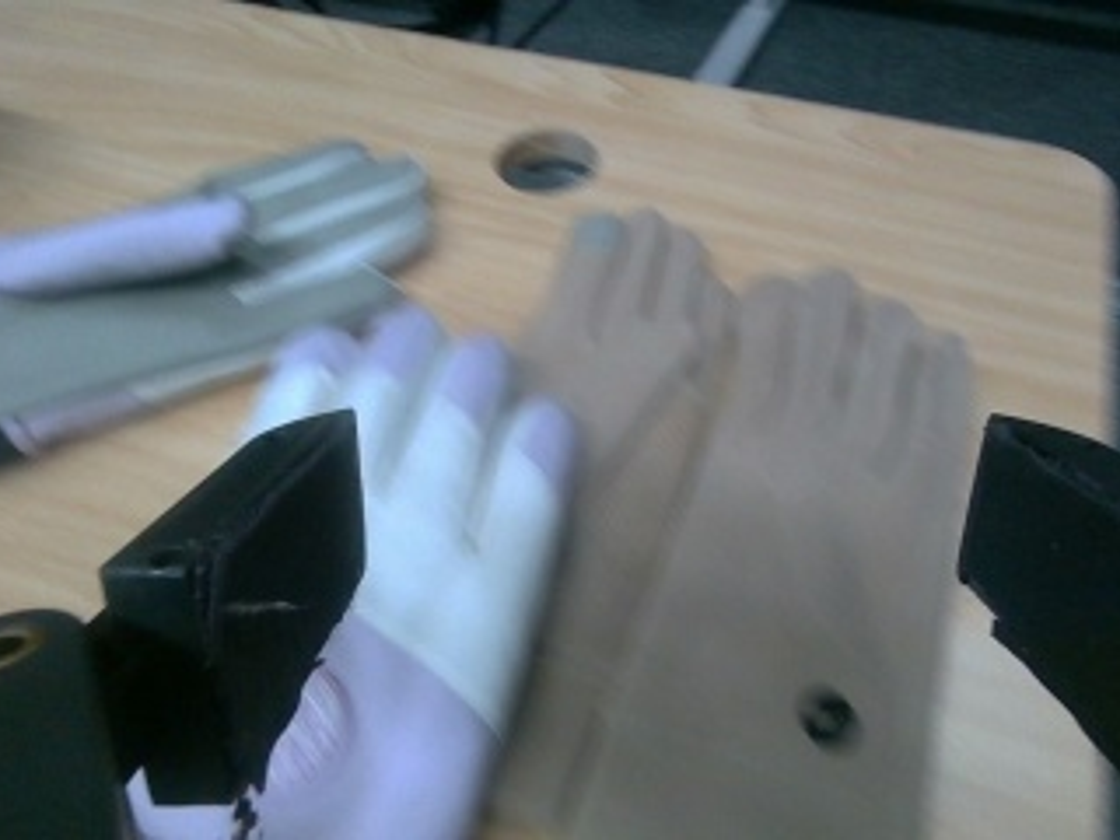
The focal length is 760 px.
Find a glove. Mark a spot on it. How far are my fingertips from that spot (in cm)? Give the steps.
Where the fingertips would meet: pixel (647, 463), depth ≈ 11.2 cm
Glove: pixel (22, 337), depth ≈ 27.7 cm
Forward = object depth - fingertip depth = 27.7 - 11.2 = 16.5 cm
Right of the fingertips ≈ -21.6 cm
Down from the fingertips ≈ -3.6 cm
Distance = √(forward² + right² + down²) = √(16.5² + (-21.6)² + (-3.6)²) = 27.4 cm
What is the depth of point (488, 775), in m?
0.190
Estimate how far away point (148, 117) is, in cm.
40.6
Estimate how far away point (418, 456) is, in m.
0.224
